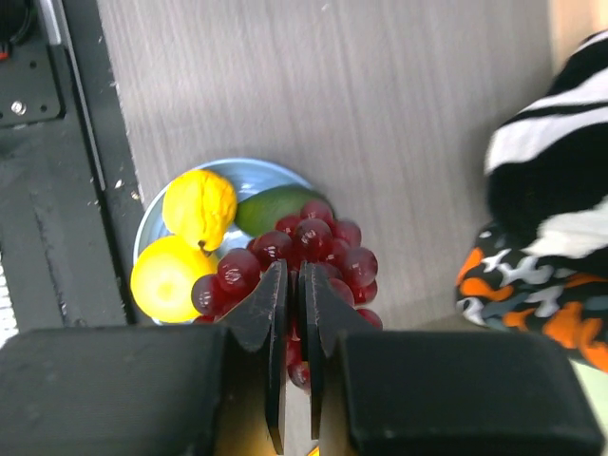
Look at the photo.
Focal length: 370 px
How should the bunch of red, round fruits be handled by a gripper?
Close on it gently so that the fruits are not squashed or pulled off.

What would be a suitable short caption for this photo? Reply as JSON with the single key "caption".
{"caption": "A gripper reaching for red grapes beside a plate of fruit"}

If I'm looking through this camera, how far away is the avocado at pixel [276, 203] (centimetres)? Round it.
About 32 centimeters

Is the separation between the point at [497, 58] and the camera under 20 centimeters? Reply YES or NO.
NO

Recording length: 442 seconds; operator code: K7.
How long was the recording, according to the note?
The recording was 442 seconds long.

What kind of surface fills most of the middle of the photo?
A greyish, wood-grained surface

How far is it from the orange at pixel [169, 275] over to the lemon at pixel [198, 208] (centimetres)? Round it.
About 6 centimeters

